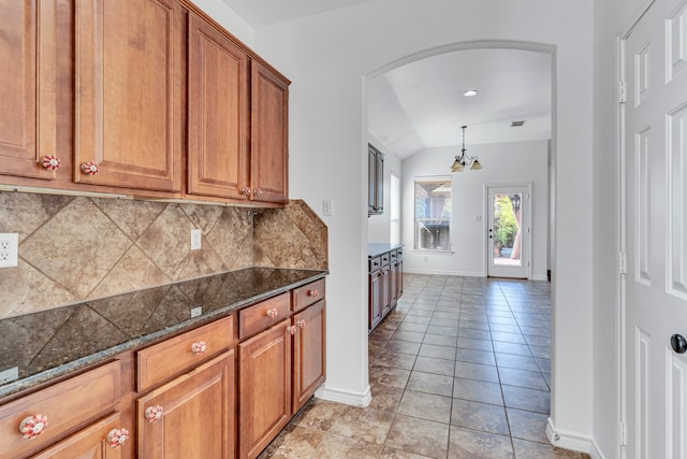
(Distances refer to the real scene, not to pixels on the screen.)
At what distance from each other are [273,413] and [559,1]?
2748 millimetres

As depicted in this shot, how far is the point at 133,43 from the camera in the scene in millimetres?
1333

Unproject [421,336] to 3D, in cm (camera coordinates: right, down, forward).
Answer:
(85, 117, 364)

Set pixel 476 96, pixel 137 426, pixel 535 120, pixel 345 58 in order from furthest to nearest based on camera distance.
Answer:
pixel 535 120, pixel 476 96, pixel 345 58, pixel 137 426

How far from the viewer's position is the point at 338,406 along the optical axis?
2.29 metres

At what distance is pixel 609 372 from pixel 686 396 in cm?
61

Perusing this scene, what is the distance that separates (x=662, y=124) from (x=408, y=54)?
4.66 ft

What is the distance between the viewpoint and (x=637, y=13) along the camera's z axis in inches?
53.7

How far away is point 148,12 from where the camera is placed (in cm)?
140

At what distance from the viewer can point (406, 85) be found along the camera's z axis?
162 inches

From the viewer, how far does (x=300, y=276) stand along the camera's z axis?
2139 millimetres

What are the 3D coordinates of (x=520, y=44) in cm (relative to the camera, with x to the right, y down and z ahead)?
(105, -110, 198)

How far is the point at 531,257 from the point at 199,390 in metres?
7.23

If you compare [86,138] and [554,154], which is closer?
[86,138]

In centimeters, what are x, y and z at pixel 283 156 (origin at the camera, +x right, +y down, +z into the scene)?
(-42, -52, 237)

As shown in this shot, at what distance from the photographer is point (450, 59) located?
3.46m

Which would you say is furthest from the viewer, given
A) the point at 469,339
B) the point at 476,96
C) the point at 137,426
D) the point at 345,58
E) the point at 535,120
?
the point at 535,120

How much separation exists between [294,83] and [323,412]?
2300mm

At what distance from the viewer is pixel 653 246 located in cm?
128

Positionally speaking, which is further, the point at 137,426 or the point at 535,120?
the point at 535,120

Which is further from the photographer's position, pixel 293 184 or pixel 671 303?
pixel 293 184

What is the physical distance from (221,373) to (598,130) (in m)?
2.21

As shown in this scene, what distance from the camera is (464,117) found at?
5.44 meters
